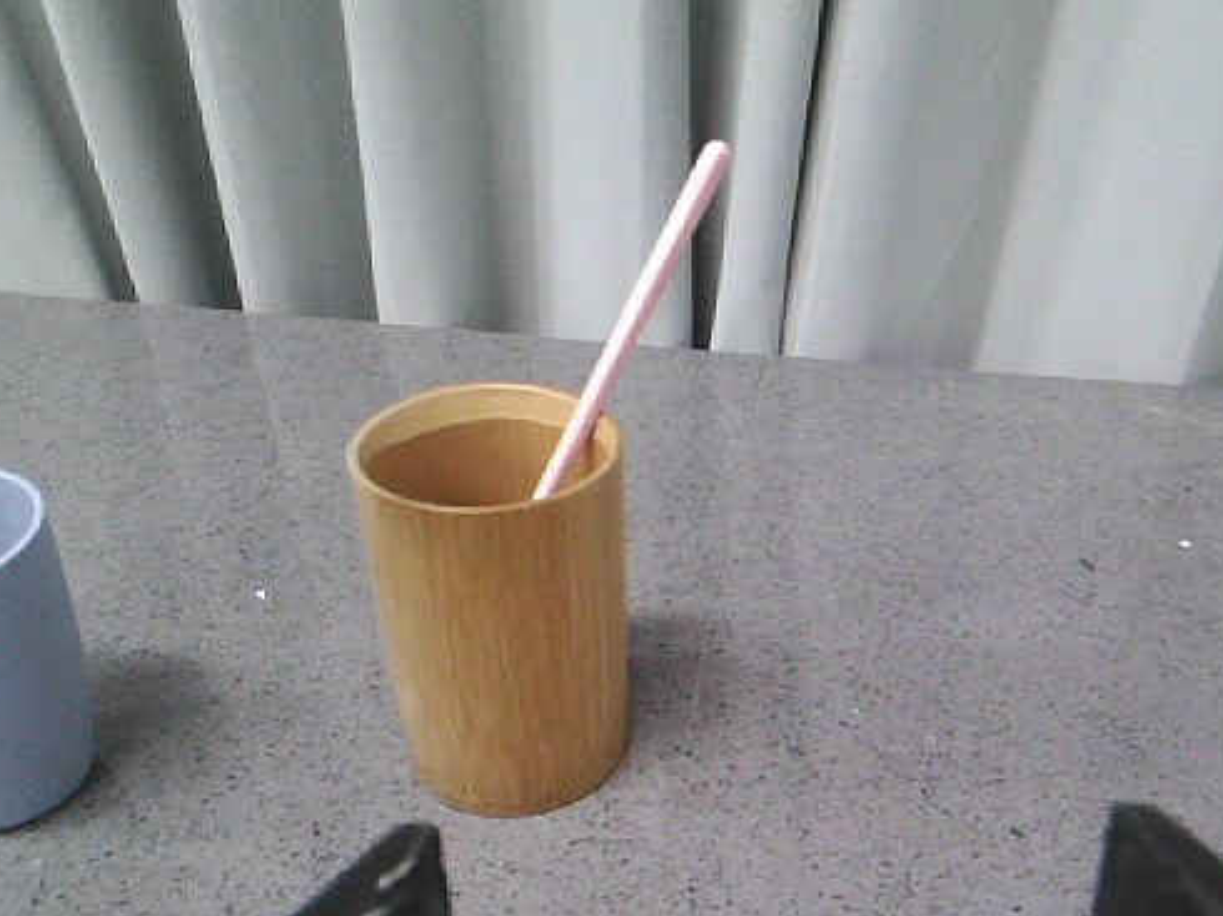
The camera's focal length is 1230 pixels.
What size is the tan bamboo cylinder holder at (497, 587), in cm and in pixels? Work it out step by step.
Actual size ≈ 14.6 cm
Edges: (483, 385), (492, 814)
Size in pixels = sqrt((492 - 483)^2 + (814 - 385)^2) = 429 px
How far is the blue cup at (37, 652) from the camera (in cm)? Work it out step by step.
Actual size ≈ 11.1 cm
Edges: (37, 492), (37, 817)
Size in pixels = 817 - 492 = 325 px
Depth = focal length * actual size / size in pixels = 1230 * 11.1 / 325 = 42.0 cm
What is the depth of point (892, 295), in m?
0.713
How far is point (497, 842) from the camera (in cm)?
41.8
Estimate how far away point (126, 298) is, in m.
0.759
